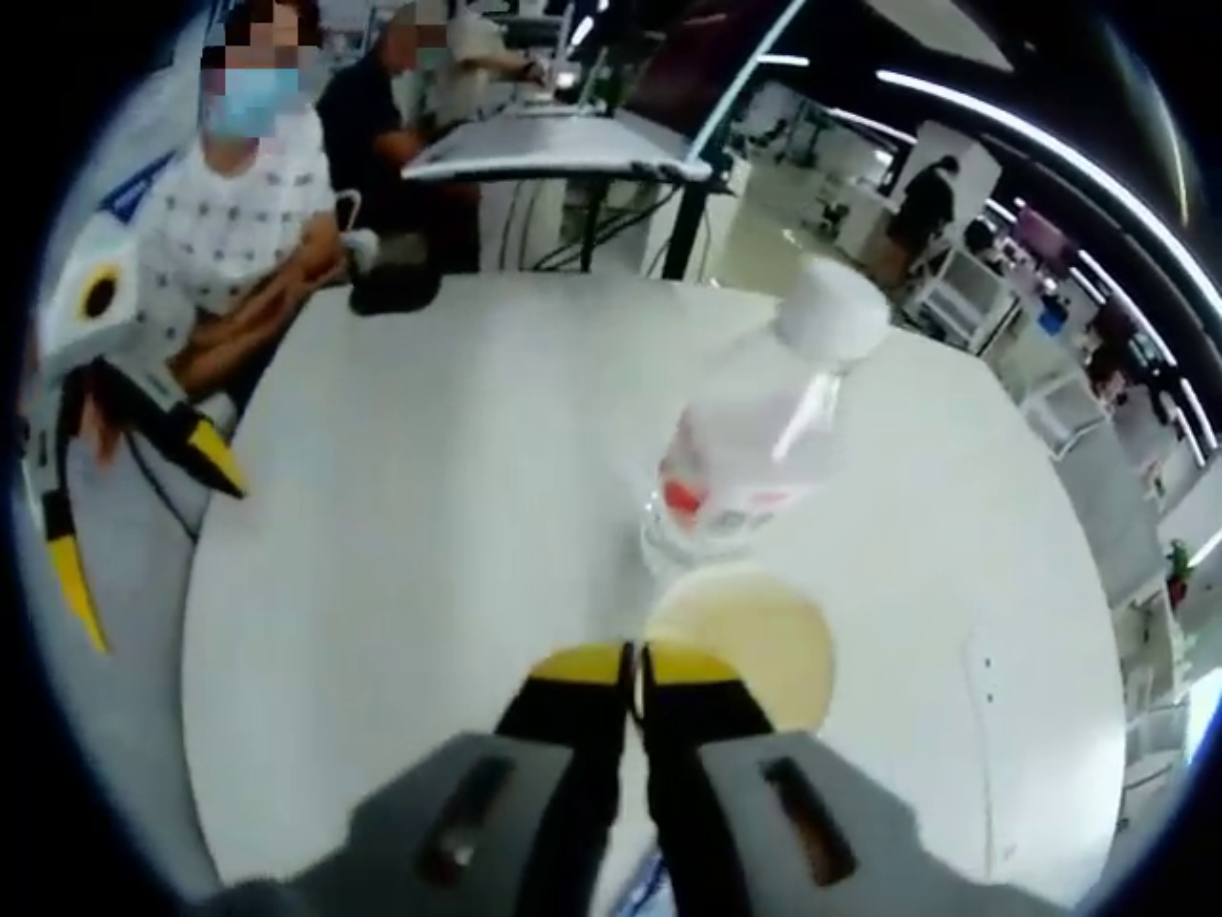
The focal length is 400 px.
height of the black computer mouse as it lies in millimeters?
21 millimetres.
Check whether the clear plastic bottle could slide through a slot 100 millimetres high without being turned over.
No.
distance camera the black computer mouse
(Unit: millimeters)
313 millimetres.
